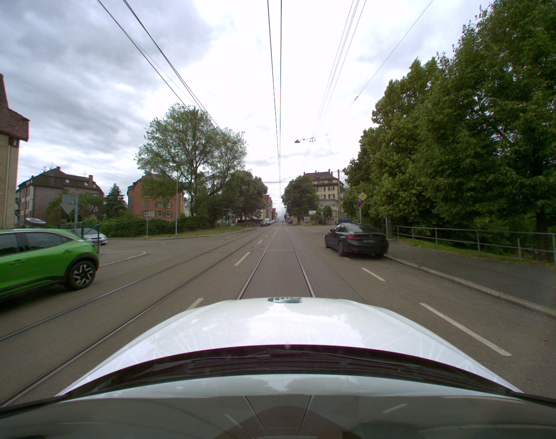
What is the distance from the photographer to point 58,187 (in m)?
51.2

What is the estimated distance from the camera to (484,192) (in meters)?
7.61

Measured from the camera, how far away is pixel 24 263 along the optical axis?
394cm

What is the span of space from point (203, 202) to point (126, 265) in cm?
2648

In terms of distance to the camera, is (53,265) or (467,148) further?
(467,148)

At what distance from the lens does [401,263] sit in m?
7.45

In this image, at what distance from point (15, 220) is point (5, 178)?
313 centimetres

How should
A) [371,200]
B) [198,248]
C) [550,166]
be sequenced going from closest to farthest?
[550,166] → [198,248] → [371,200]

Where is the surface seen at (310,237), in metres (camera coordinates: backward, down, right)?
(-18.65, 1.71, 2.60)

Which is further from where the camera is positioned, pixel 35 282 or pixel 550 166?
pixel 550 166

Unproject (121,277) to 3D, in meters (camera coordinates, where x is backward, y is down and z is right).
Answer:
(-6.09, 1.71, -4.70)

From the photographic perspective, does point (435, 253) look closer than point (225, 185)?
Yes

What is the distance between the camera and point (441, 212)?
290 inches

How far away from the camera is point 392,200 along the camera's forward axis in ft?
43.5

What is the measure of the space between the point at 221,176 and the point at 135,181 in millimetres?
62731

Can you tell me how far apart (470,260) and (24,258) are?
37.3ft

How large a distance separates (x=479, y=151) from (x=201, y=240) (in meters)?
17.9

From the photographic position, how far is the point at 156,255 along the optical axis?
9.97m

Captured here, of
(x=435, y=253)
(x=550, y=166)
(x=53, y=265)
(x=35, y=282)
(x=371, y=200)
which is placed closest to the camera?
(x=35, y=282)

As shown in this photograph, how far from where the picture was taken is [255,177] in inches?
2439

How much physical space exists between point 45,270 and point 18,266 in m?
0.46

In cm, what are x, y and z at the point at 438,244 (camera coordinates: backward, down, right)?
(-1122, 137, 846)

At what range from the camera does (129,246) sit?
49.6 ft
